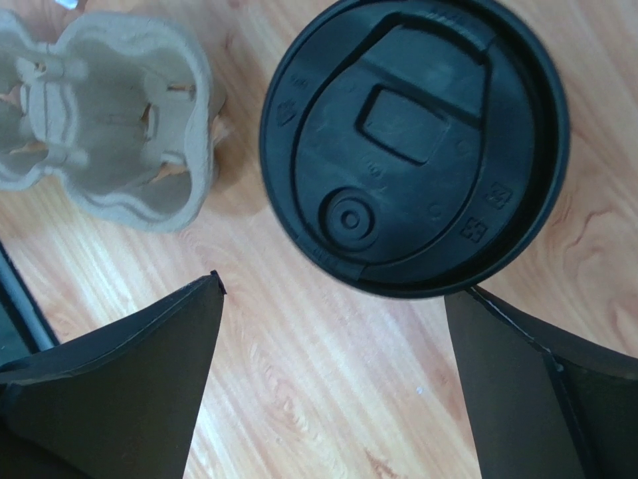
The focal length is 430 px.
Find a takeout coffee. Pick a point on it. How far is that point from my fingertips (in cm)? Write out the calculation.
Where the fingertips would meet: pixel (331, 287), depth ≈ 14.9 cm
Takeout coffee: pixel (413, 145), depth ≈ 10.9 cm
Forward = object depth - fingertip depth = 10.9 - 14.9 = -4.0 cm
Right of the fingertips ≈ 2.1 cm
Down from the fingertips ≈ -4.1 cm
Straight-line distance = √(forward² + right² + down²) = √((-4.0)² + 2.1² + (-4.1)²) = 6.1 cm
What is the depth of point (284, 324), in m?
0.26
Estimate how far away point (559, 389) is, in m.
0.07
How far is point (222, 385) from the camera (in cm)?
28.8
